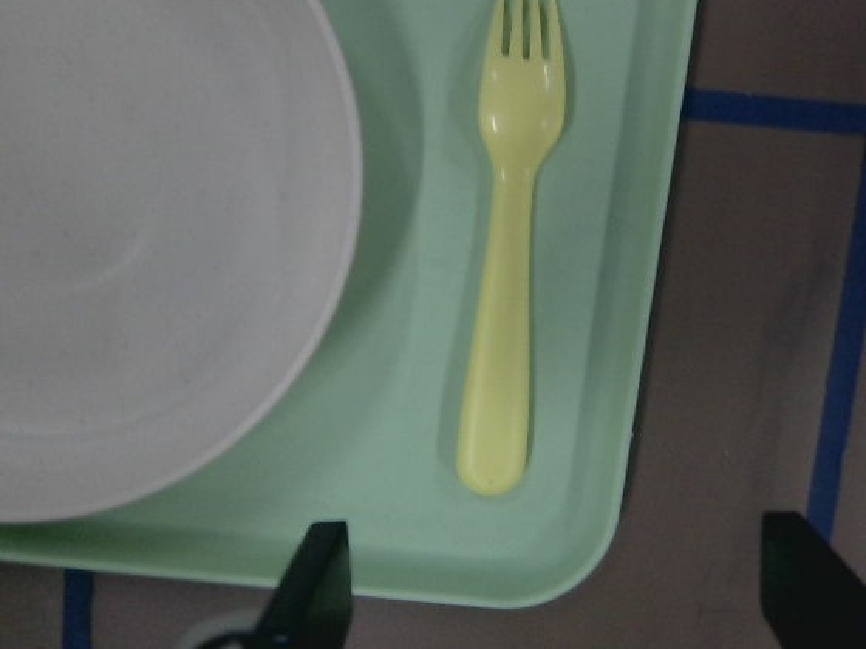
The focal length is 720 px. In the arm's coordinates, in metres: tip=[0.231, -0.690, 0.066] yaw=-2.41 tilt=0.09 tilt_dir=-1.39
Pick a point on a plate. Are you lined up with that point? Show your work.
Plate: at (180, 132)
Spot straight below the gripper: (527, 455)
Offset right in the picture: about -0.103 m
Offset up in the picture: about 0.103 m
Picture right, in the arm's axes = (cos(yaw), sin(yaw)) = (cos(-2.41), sin(-2.41)) = (-0.744, -0.668)
Picture up, in the arm's axes = (-sin(yaw), cos(yaw)) = (0.668, -0.744)
Move = offset right * picture right + offset up * picture up = -0.103 * (-0.744, -0.668) + 0.103 * (0.668, -0.744) = (0.145, -0.008) m
Goal = tip + move = (0.231, -0.690) + (0.145, -0.008) = (0.376, -0.698) m
Distance to move = sqrt(0.145^2 + (-0.008)^2) = 0.145 m
Lined up (within 0.02 m)? 0.145 >= 0.02, so no
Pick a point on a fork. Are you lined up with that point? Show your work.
Fork: at (523, 91)
Spot straight below the gripper: (527, 455)
Offset right in the picture: about 0.000 m
Offset up in the picture: about 0.113 m
Picture right, in the arm's axes = (cos(yaw), sin(yaw)) = (cos(-2.41), sin(-2.41)) = (-0.744, -0.668)
Picture up, in the arm's axes = (-sin(yaw), cos(yaw)) = (0.668, -0.744)
Move = offset right * picture right + offset up * picture up = 0.000 * (-0.744, -0.668) + 0.113 * (0.668, -0.744) = (0.075, -0.084) m
Goal = tip + move = (0.231, -0.690) + (0.075, -0.084) = (0.306, -0.774) m
Distance to move = sqrt(0.075^2 + (-0.084)^2) = 0.113 m
Lined up (within 0.02 m)? 0.113 >= 0.02, so no
